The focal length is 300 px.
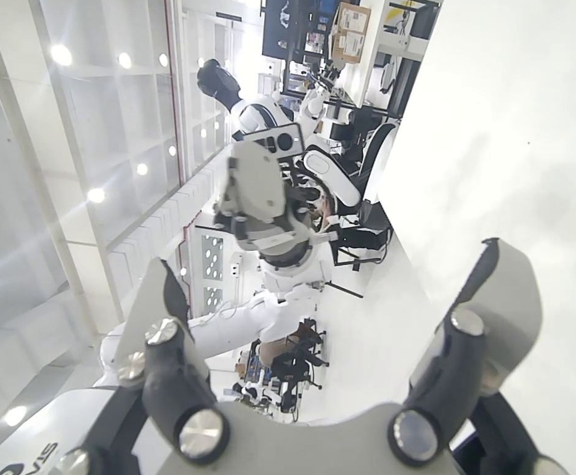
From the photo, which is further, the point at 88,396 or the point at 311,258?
the point at 88,396

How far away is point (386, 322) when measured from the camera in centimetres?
213.5

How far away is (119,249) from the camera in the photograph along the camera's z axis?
505.9 cm

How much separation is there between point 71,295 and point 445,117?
5.91 metres

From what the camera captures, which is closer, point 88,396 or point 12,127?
point 88,396

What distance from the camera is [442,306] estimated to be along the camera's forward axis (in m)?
0.29

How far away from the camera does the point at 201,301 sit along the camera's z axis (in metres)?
6.27

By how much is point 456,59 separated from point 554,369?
0.38 metres

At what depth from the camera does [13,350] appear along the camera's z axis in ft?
13.62

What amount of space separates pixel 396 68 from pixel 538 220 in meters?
2.57

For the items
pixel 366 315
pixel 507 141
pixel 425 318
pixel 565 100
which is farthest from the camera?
pixel 366 315

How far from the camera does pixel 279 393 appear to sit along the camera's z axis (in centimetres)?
413.8

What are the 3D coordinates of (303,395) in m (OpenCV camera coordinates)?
(0.287, 2.454, 4.248)

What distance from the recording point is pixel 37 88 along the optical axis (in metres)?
3.46

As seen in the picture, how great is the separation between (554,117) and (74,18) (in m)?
5.47

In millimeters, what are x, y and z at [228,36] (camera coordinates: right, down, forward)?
(-1050, -3762, 5384)

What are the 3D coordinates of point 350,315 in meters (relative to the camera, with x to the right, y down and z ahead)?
(0.757, 0.887, 3.103)

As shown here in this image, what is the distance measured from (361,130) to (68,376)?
5.95 m

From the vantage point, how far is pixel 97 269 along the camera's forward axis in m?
4.85

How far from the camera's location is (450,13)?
0.39 metres

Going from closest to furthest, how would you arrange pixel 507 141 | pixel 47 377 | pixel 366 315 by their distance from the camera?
1. pixel 507 141
2. pixel 366 315
3. pixel 47 377

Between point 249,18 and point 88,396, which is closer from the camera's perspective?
point 88,396

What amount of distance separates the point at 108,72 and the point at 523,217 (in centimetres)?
565.0
